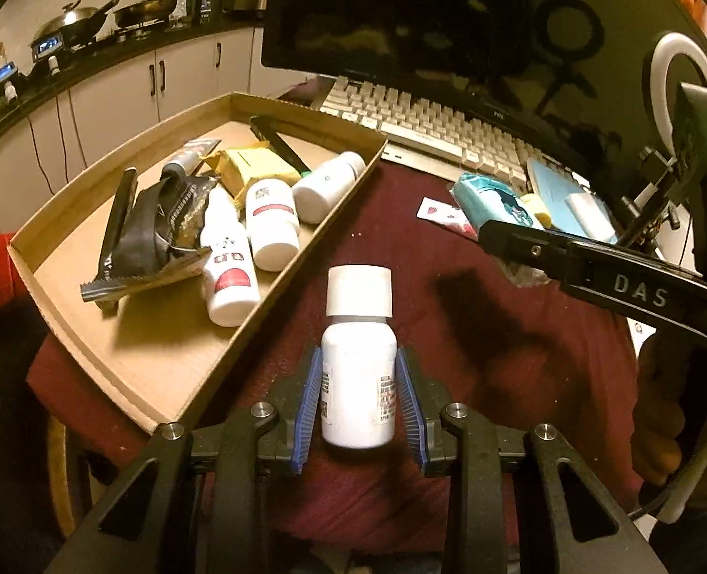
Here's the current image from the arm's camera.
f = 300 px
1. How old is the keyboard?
The photo can't show how old the keyboard is.
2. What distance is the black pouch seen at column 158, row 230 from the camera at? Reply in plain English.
Looks like 12.4 centimetres.
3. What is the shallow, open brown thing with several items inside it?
It is a cardboard tray or box.
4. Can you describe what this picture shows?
A gripper's jaws are on either side of a white bottle on a dark red cloth, with a cardboard tray of assorted items, a keyboard and a dark screen behind it.
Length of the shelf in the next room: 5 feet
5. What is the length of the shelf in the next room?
The shelf in the next room is 5 feet long.
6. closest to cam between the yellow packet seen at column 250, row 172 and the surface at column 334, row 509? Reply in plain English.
The nearer one is the surface at column 334, row 509.
